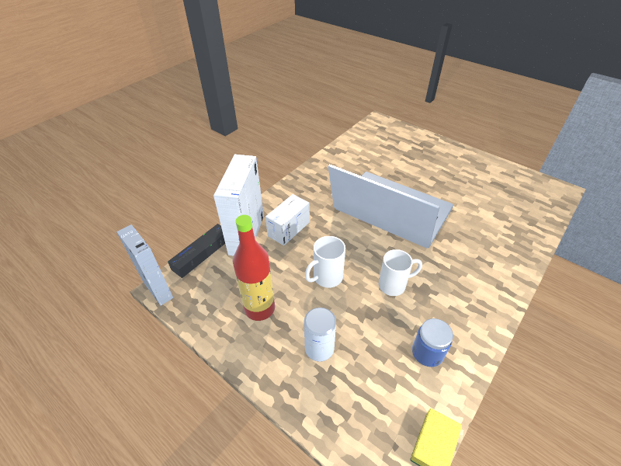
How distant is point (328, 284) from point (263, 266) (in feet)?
0.786

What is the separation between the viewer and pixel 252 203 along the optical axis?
3.401ft

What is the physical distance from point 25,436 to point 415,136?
6.079ft

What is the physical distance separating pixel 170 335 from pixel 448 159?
1377 mm

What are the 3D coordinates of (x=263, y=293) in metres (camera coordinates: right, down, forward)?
(-0.104, 0.133, 0.858)

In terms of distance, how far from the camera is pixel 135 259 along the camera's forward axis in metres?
0.839

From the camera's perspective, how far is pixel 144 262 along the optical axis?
849mm

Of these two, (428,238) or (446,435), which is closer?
(446,435)

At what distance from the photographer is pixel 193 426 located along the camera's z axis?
4.862 ft

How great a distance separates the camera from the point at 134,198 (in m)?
2.382

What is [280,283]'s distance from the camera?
1.004 m

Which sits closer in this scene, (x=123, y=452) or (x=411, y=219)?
(x=411, y=219)

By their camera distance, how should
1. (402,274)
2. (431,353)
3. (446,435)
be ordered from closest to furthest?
(446,435) → (431,353) → (402,274)

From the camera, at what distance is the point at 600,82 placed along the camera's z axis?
1.504 metres

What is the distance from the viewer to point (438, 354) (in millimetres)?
801

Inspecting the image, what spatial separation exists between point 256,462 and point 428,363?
2.951ft

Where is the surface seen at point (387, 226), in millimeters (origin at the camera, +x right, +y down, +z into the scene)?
(220, -19, 1105)
